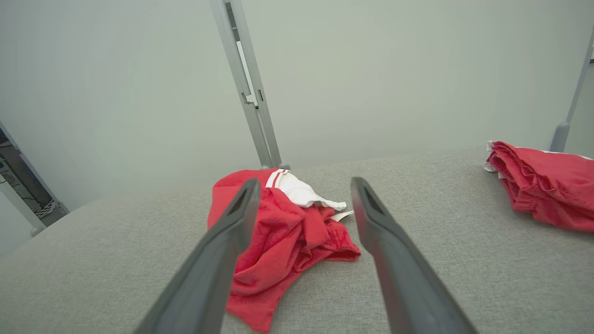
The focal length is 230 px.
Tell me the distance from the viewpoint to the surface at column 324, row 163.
804 millimeters

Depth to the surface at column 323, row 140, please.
765 millimeters

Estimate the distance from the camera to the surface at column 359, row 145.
763 millimeters

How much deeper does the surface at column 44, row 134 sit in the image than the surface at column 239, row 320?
613 millimeters

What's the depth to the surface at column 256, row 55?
662 millimeters

